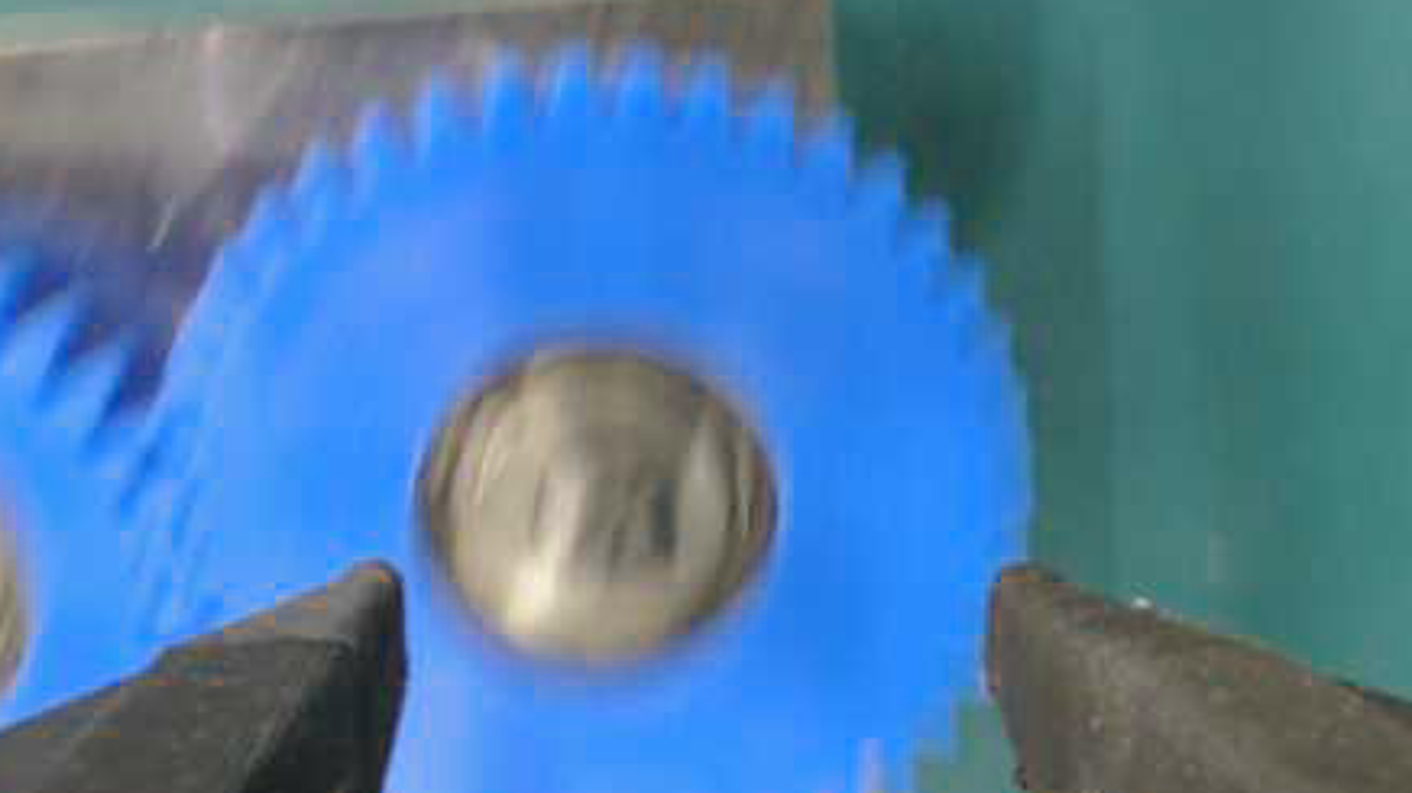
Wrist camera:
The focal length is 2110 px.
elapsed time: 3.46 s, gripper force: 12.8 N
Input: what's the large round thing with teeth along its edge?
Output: a blue gear
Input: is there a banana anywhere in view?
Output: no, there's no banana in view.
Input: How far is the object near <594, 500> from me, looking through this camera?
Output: ~0.184 meters
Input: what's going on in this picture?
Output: a close-up, slightly blurry view of a big blue gear with a shiny metal center sitting between two dark gripper fingers, with part of another blue gear on the left.
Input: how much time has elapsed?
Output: 3.46 s
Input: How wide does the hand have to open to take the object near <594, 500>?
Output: ~0.032 meters
